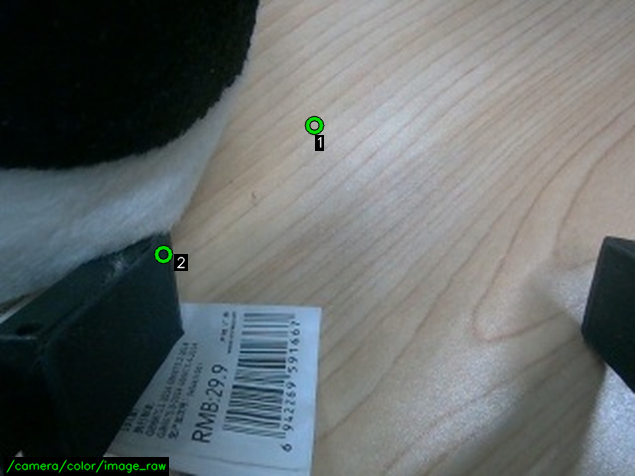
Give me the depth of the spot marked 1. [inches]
4.7
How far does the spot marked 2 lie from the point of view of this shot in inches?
3.1
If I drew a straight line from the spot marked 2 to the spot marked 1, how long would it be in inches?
2.4
